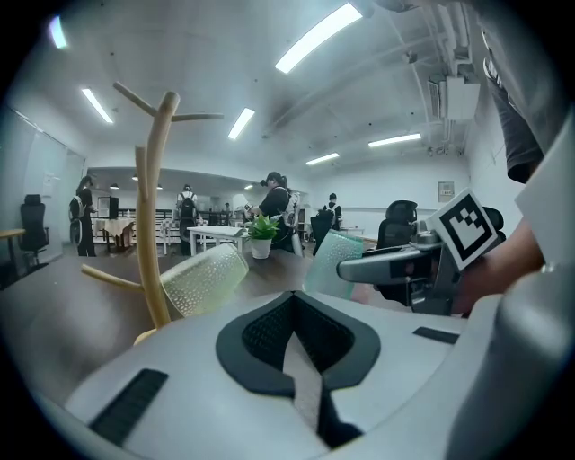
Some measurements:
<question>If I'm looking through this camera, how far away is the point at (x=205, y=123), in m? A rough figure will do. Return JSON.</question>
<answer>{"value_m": 2.86}</answer>
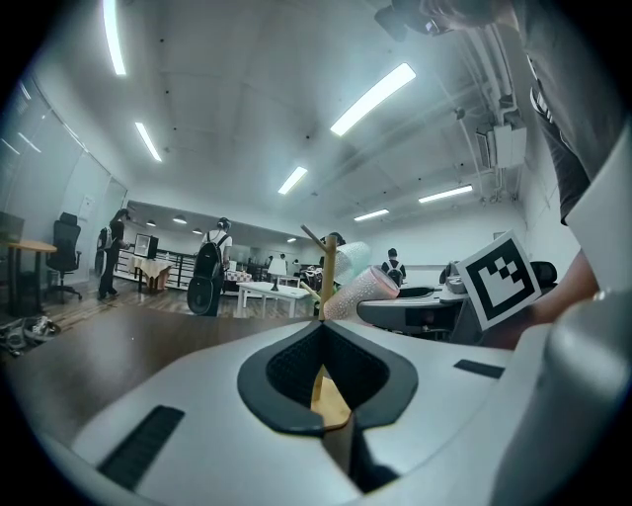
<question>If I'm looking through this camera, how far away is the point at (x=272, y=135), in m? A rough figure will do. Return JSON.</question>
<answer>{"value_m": 2.63}</answer>
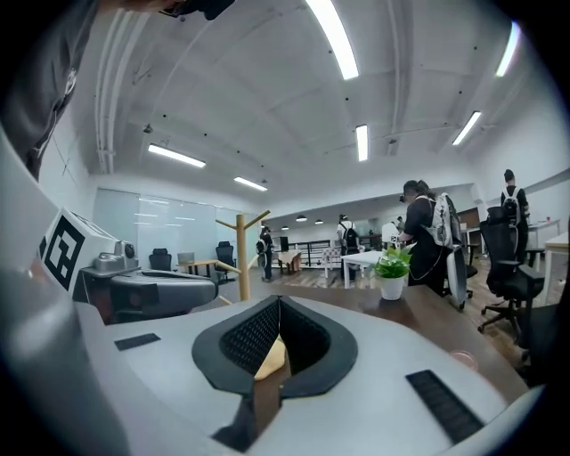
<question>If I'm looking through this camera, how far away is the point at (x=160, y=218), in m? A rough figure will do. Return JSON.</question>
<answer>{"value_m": 2.62}</answer>
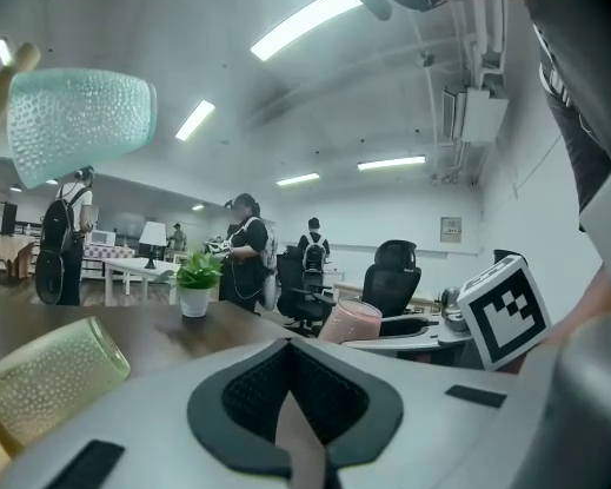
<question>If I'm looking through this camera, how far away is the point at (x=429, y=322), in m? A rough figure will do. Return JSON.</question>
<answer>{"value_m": 0.18}</answer>
